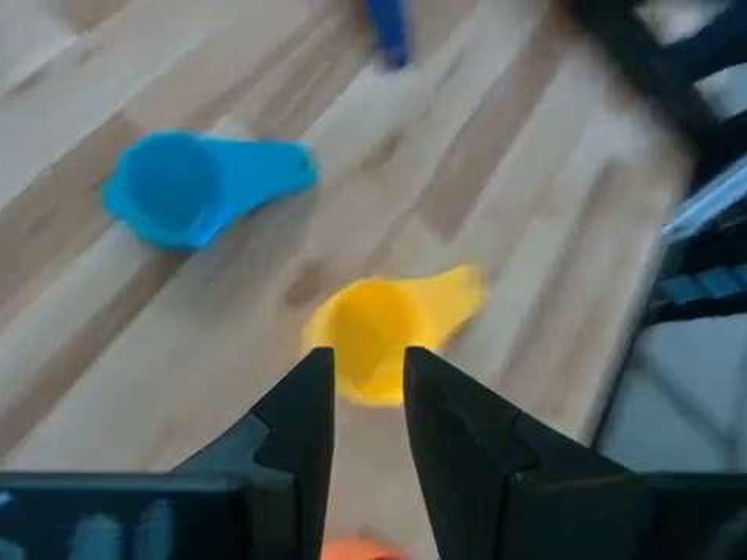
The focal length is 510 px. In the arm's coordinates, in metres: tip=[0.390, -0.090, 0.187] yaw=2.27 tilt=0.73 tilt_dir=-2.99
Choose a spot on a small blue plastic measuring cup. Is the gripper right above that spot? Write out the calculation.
Small blue plastic measuring cup: at (192, 179)
Spot straight below the gripper: (201, 399)
Offset right in the image ≈ -0.017 m
Offset up in the image ≈ 0.123 m
Image right, in the arm's axes = (cos(yaw), sin(yaw)) = (cos(2.27), sin(2.27)) = (-0.644, 0.765)
Image up, in the arm's axes = (-sin(yaw), cos(yaw)) = (-0.765, -0.644)
Move = offset right × image right + offset up × image up = -0.017 × (-0.644, 0.765) + 0.123 × (-0.765, -0.644) = (-0.083, -0.092) m
New position = tip + move = (0.390, -0.090) + (-0.083, -0.092) = (0.307, -0.182) m
Length of the move = √((-0.083)² + (-0.092)²) = 0.124 m
Lined up (within 0.02 m)? 0.124 ≥ 0.02, so no
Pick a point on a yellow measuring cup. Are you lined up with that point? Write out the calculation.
Yellow measuring cup: at (385, 313)
Spot straight below the gripper: (201, 399)
Offset right in the image ≈ 0.098 m
Offset up in the image ≈ 0.051 m
Image right, in the arm's axes = (cos(yaw), sin(yaw)) = (cos(2.27), sin(2.27)) = (-0.644, 0.765)
Image up, in the arm's axes = (-sin(yaw), cos(yaw)) = (-0.765, -0.644)
Move = offset right × image right + offset up × image up = 0.098 × (-0.644, 0.765) + 0.051 × (-0.765, -0.644) = (-0.102, 0.042) m
New position = tip + move = (0.390, -0.090) + (-0.102, 0.042) = (0.288, -0.048) m
Length of the move = √((-0.102)² + 0.042²) = 0.110 m
Lined up (within 0.02 m)? 0.110 ≥ 0.02, so no
